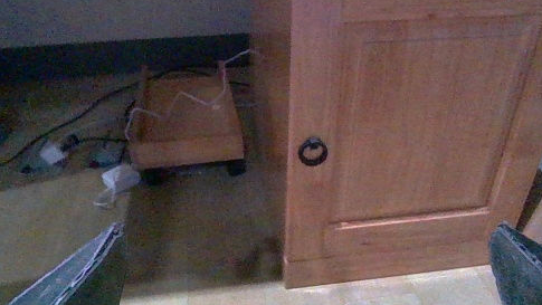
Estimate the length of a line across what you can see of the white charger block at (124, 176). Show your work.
Actual size ≈ 7.6 cm
Edges: (106, 185), (135, 171)
Size in pixels = √((135 − 106)² + (185 − 171)²) = 32 px
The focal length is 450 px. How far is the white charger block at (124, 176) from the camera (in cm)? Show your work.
Distance = focal length × actual size / size in pixels = 450 × 7.6 / 32 = 106.9 cm
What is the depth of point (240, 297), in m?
0.775
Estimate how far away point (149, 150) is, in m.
1.036
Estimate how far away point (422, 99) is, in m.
0.600
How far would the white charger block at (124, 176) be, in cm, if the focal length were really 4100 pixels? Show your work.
Distance = focal length × actual size / size in pixels = 4100 × 7.6 / 32 = 973.8 cm
